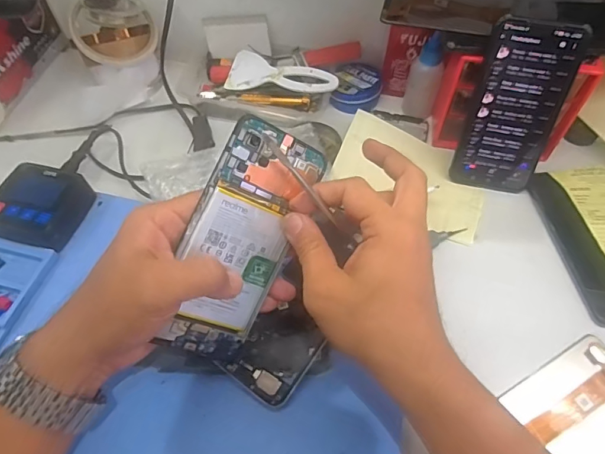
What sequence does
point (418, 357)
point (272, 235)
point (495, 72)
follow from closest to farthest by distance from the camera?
point (418, 357) → point (272, 235) → point (495, 72)

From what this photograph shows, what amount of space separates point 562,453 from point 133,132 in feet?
1.572

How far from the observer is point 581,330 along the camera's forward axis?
37.0 centimetres

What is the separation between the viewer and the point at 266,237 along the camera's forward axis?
1.025 feet

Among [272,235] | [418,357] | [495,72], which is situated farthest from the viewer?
[495,72]

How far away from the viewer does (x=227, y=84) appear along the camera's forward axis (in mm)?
494

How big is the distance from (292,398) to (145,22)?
0.415 metres

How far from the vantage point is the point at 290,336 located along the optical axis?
362 mm

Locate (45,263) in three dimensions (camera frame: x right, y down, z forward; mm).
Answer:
(-217, 29, 389)

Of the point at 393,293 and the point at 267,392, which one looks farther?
the point at 267,392

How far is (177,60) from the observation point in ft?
1.641

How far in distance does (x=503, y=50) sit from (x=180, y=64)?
1.115 feet

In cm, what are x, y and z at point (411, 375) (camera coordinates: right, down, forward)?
(6.0, 8.0, 25.0)

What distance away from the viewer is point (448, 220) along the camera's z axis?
1.401 feet

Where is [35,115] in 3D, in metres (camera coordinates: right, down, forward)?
(-0.295, -0.124, 0.494)

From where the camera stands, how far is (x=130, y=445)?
0.326 m

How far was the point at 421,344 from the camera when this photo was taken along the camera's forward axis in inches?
9.94

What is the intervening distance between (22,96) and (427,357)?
0.520 meters

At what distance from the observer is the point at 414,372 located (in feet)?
0.821

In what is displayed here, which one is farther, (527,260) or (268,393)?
(527,260)

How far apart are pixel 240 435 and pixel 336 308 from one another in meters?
0.135

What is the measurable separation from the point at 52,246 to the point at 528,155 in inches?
17.28
